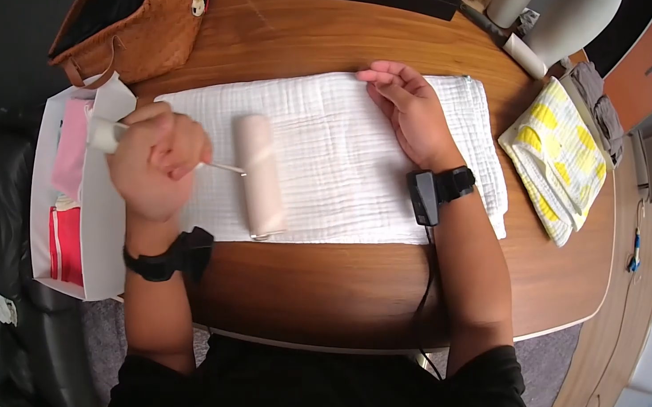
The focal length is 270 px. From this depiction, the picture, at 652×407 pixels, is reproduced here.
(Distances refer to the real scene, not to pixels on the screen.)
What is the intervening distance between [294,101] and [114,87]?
31.6cm

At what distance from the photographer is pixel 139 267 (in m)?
0.226

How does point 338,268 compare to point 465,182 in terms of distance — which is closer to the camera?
point 465,182

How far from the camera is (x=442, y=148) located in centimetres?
30.6

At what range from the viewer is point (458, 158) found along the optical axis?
31.4 centimetres

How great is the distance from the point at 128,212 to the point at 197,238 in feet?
0.260

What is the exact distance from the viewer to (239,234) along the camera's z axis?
37.1cm

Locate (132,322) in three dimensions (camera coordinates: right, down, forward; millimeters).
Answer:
(-242, 160, 260)

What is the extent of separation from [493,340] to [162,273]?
15.56 inches

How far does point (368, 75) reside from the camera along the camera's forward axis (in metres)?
0.350

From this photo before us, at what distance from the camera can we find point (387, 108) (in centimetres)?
37.9

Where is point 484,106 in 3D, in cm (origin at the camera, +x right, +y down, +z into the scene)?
(25.2, -14.6, 35.6)

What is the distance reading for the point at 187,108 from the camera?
0.377 meters

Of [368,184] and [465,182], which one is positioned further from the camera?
[368,184]

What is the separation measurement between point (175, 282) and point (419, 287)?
328 mm

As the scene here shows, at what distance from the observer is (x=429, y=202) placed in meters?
0.312

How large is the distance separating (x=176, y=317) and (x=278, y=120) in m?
0.306

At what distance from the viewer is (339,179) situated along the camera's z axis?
1.216 feet

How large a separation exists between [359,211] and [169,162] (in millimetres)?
245

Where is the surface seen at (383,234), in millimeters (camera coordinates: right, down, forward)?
(78, 42, 364)
